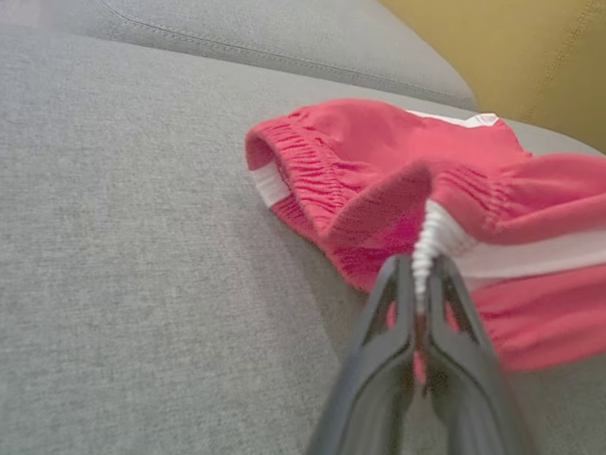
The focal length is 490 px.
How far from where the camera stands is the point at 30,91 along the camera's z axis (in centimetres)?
27.7

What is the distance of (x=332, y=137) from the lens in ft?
0.70

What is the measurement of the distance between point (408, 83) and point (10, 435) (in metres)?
0.63

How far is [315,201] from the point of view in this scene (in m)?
0.19

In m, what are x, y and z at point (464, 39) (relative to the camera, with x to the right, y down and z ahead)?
(0.288, -0.343, 0.852)

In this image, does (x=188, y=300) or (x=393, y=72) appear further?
(x=393, y=72)

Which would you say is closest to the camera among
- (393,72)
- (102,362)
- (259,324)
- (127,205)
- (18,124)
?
(102,362)

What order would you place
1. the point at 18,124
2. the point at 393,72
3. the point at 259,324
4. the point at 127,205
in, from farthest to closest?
the point at 393,72, the point at 18,124, the point at 127,205, the point at 259,324

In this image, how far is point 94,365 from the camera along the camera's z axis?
0.542 feet

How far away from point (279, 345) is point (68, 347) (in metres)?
0.07

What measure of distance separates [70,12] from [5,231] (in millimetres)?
500

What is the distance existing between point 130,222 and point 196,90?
0.14 meters

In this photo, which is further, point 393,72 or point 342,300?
point 393,72

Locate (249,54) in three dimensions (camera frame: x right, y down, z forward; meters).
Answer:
(-0.059, -0.198, 0.591)

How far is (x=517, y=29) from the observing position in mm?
743

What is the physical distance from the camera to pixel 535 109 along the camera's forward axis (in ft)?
2.44

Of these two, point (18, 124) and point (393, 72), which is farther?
point (393, 72)

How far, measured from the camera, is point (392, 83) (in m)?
0.67

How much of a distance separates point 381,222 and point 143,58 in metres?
0.26

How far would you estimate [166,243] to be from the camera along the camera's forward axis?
211mm

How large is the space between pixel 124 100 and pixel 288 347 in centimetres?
18.0

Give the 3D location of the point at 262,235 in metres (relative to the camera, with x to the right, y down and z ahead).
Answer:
(-0.017, 0.004, 0.229)

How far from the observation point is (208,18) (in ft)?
1.92
